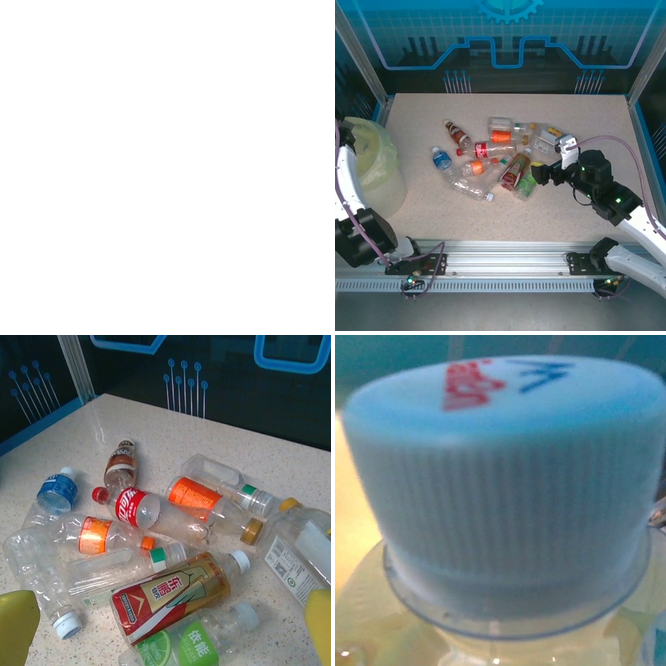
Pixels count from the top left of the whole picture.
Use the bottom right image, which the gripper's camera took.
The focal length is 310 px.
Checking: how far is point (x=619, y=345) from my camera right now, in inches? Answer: 5.0 in
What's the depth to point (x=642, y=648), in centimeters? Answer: 6.6 cm
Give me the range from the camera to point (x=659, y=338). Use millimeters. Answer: 133 mm
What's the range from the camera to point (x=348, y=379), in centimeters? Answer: 9.9 cm
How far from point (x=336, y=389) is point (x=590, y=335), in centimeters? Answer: 9.1 cm
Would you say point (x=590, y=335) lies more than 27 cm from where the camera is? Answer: no
